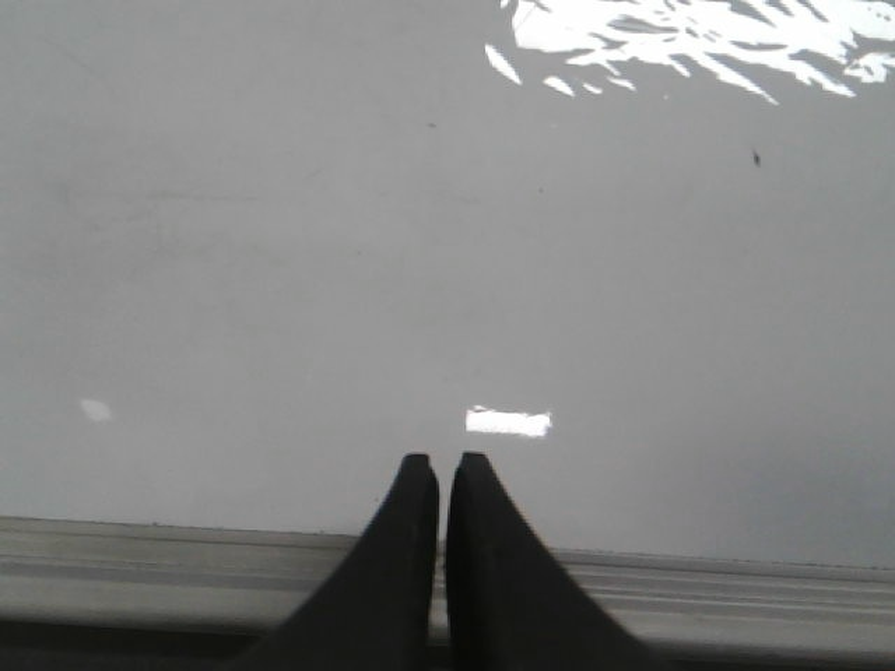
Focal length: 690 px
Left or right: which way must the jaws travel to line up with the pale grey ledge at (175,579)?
Left.

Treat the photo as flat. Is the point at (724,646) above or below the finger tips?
Below.

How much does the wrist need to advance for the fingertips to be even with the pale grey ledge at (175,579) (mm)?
13 mm.

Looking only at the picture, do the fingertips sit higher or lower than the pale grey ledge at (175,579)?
Higher.

